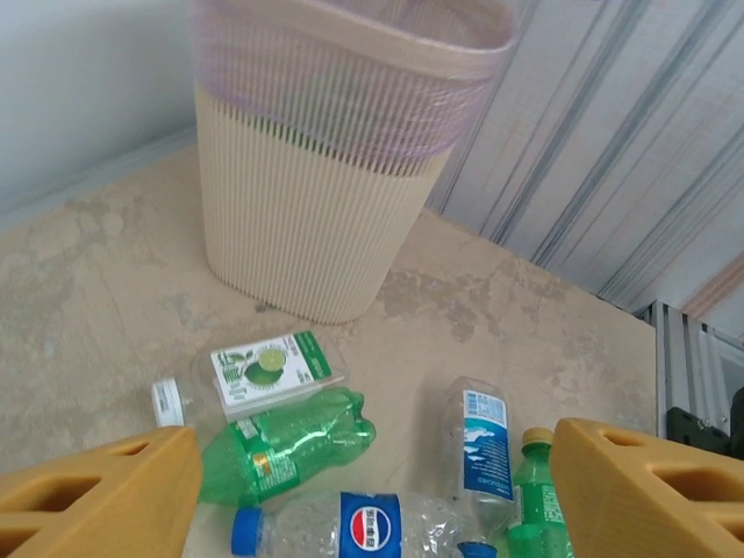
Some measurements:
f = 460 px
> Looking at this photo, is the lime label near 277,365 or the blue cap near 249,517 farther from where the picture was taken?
The lime label
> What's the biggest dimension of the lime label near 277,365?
92 millimeters
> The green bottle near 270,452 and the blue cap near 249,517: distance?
43 millimeters
